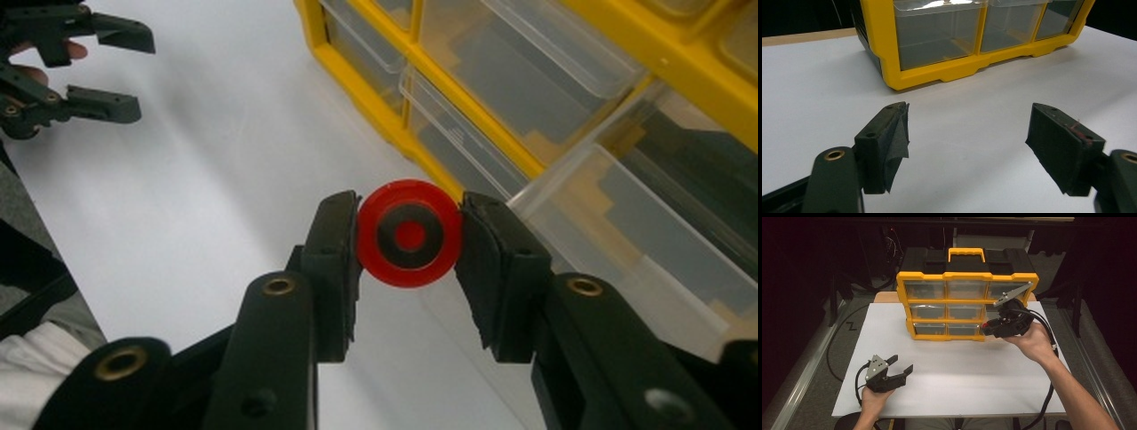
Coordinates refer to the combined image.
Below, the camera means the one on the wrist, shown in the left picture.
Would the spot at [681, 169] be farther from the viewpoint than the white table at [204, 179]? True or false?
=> False.
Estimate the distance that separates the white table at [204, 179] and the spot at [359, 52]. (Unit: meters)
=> 0.174
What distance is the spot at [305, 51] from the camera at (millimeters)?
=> 394
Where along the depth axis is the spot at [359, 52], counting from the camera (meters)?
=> 0.324
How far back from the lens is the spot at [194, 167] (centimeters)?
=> 34.7
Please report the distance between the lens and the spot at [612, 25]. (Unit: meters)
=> 0.132
